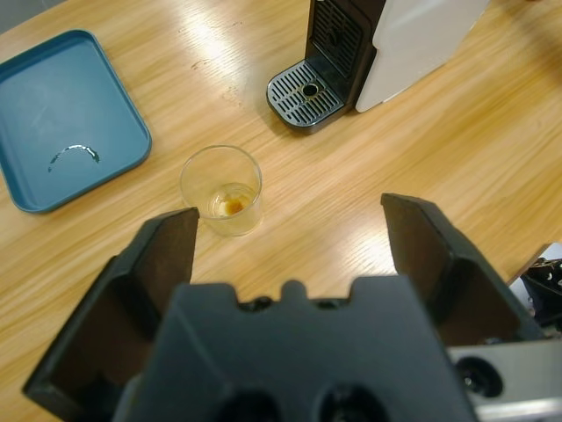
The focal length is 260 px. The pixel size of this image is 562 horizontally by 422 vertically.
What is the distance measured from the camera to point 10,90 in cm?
33.1

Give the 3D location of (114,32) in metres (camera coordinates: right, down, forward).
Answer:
(-0.246, -0.280, 0.364)

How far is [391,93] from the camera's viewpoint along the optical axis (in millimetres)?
346

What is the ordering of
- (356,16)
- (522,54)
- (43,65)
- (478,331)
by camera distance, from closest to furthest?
1. (478,331)
2. (356,16)
3. (43,65)
4. (522,54)

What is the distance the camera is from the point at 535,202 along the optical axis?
0.330 m

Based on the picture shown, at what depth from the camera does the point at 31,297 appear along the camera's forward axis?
0.274m

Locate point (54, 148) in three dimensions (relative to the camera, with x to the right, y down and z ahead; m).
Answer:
(-0.284, -0.098, 0.314)

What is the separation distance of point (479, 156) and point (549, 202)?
0.108 meters

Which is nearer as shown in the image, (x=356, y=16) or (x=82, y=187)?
(x=356, y=16)

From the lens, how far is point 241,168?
27.3 cm

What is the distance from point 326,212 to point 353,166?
71 mm

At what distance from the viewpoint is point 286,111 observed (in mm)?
318

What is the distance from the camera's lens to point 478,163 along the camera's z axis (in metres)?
0.340

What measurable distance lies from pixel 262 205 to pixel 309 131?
0.366 ft

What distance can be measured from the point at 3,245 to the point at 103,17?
34.4 centimetres

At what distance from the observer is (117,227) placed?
297 mm

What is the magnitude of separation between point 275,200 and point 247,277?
96 mm

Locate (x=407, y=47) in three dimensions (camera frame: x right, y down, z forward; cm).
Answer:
(12.5, -18.7, 26.9)

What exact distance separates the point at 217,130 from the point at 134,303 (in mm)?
298

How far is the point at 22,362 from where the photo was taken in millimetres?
257

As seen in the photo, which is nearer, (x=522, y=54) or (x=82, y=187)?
(x=82, y=187)

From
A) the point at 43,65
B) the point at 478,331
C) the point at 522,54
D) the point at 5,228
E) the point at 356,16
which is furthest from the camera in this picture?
the point at 522,54

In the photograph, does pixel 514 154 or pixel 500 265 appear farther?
pixel 514 154
